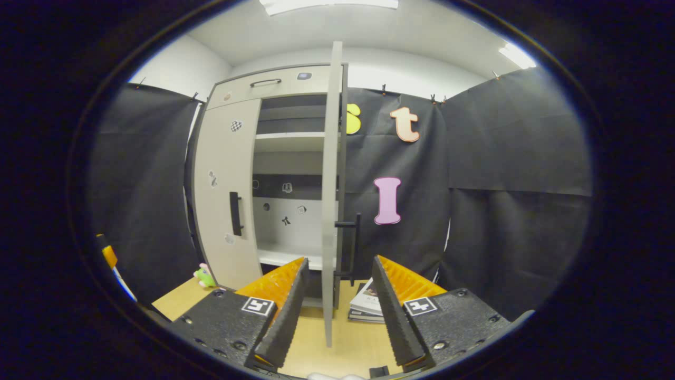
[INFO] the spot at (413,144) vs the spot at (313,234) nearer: spot at (313,234)
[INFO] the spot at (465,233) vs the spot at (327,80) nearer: spot at (327,80)
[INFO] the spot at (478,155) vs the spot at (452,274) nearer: spot at (478,155)
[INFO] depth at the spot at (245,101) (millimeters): 425
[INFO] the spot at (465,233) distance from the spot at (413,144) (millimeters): 736
